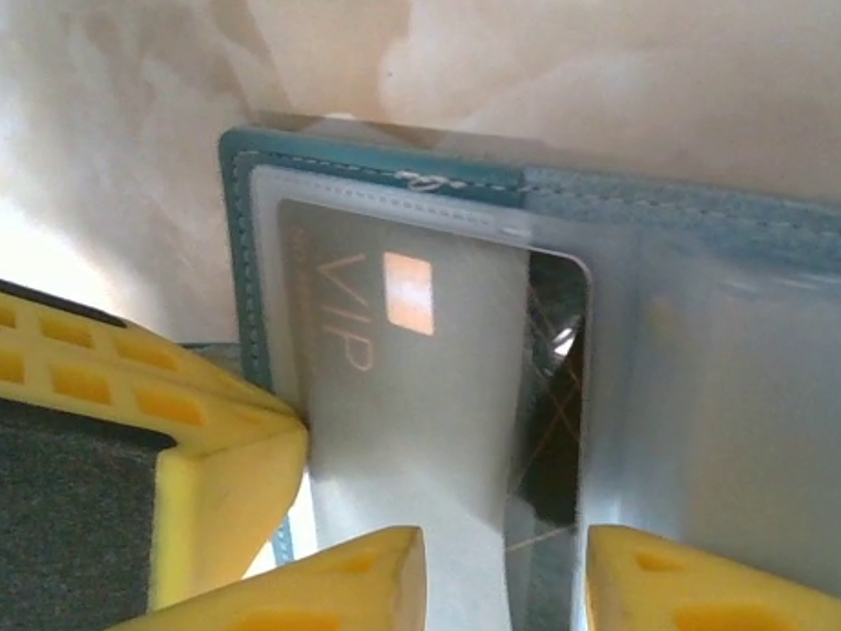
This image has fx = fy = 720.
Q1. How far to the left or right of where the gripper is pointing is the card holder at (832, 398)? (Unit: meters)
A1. 0.035 meters to the right

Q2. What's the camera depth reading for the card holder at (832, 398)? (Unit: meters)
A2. 0.077 meters

